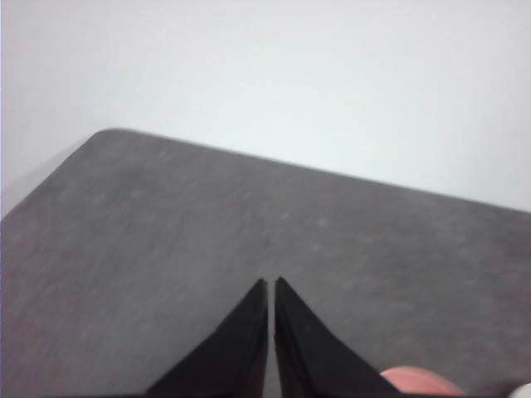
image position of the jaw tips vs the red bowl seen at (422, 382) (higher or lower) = higher
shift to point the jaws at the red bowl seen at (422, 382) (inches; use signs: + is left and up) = (-6, -8)
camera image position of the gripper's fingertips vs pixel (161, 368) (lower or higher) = higher
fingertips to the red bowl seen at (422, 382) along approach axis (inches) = 7
